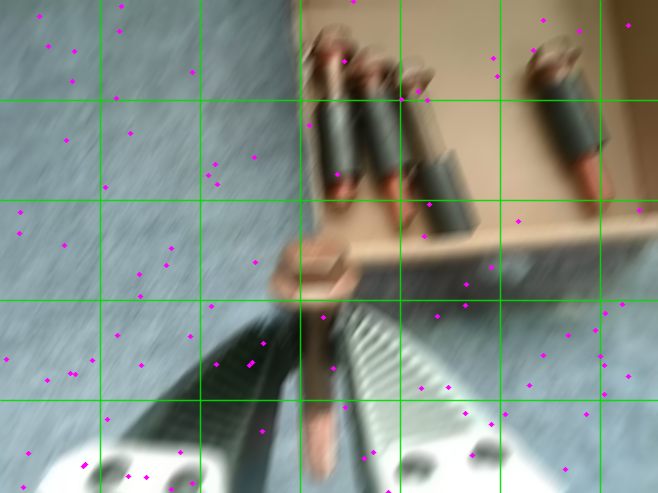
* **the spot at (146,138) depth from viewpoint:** 21 cm.
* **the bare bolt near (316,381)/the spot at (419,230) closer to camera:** The bare bolt near (316,381).
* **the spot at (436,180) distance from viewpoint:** 19 cm.
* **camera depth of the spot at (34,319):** 20 cm.
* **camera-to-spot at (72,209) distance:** 20 cm.
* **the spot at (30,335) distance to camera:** 20 cm.
